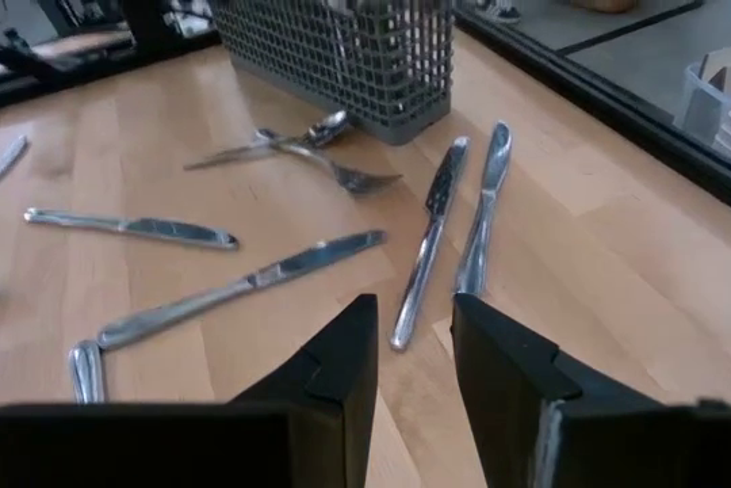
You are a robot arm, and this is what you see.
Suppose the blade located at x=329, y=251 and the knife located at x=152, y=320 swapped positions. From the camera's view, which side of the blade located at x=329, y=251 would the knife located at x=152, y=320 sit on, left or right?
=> right
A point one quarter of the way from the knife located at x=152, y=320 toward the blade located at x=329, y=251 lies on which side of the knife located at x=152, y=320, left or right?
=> right
